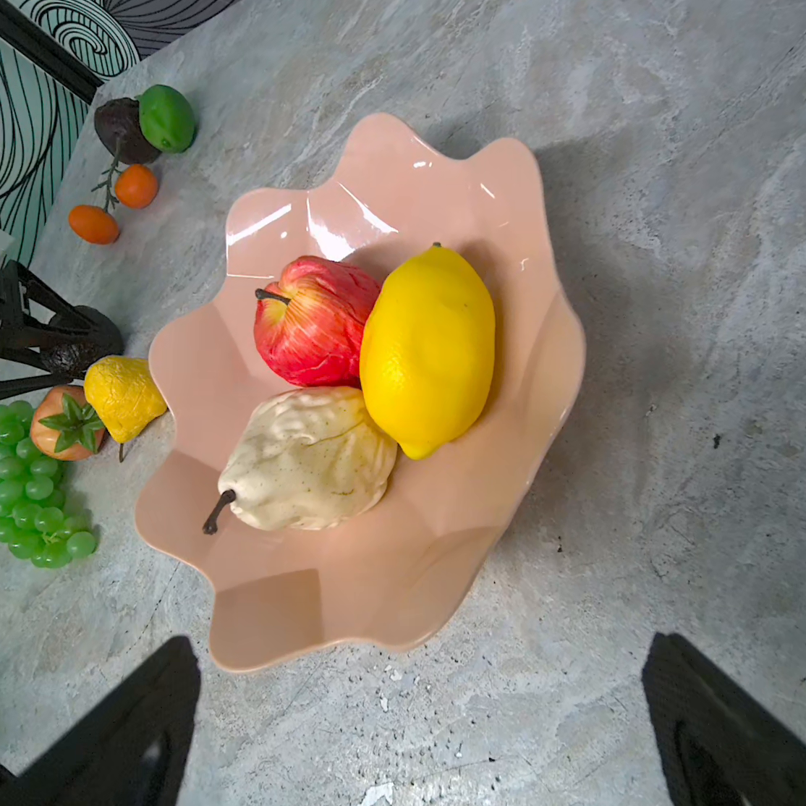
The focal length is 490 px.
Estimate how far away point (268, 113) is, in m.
0.448
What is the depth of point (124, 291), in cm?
48.1
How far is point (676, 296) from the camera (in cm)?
22.1
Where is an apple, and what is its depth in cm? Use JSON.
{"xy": [310, 307], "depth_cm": 22.8}
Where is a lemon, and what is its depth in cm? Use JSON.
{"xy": [431, 325], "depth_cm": 19.3}
